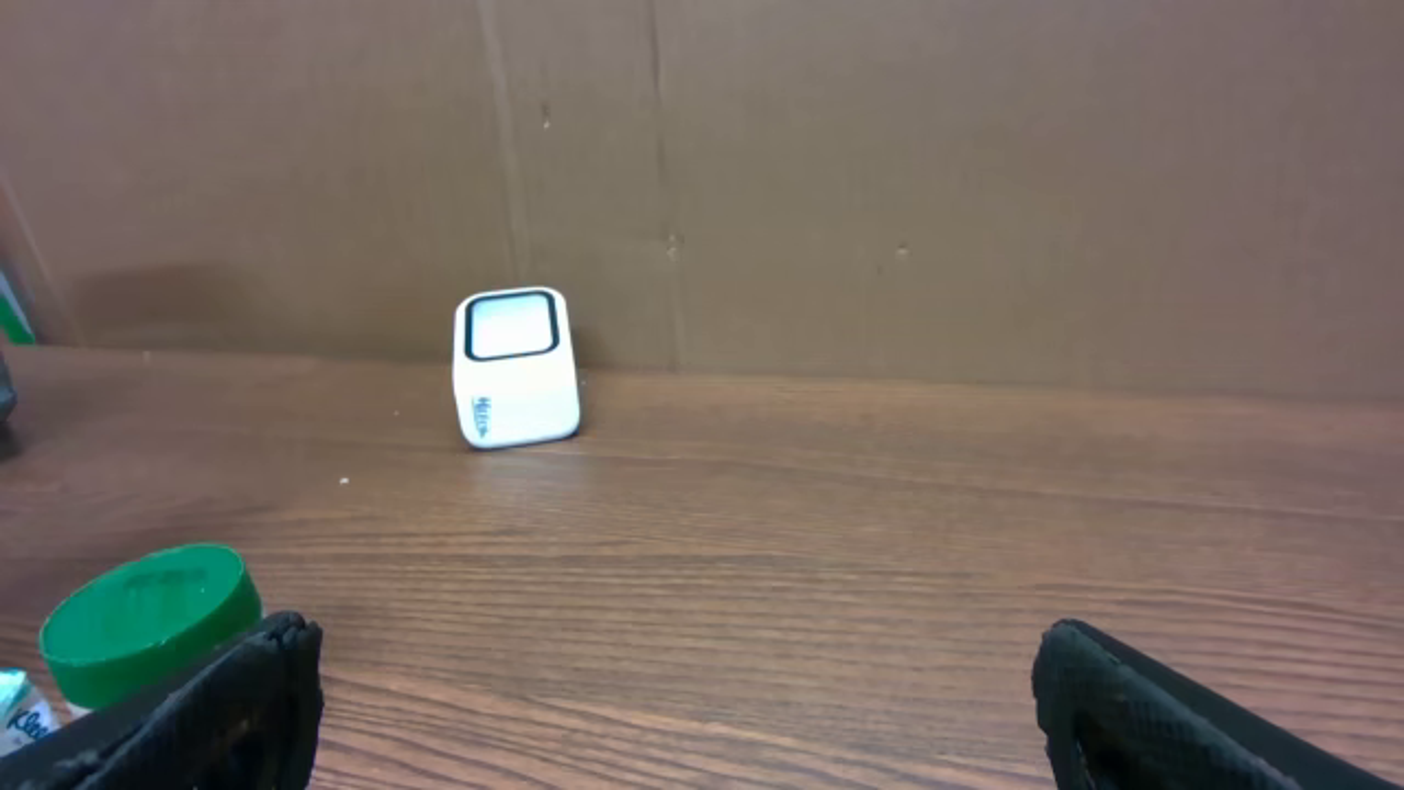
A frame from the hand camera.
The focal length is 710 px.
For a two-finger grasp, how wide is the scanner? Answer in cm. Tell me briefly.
About 9.0 cm across.
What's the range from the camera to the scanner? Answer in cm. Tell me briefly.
52.8 cm from the camera.
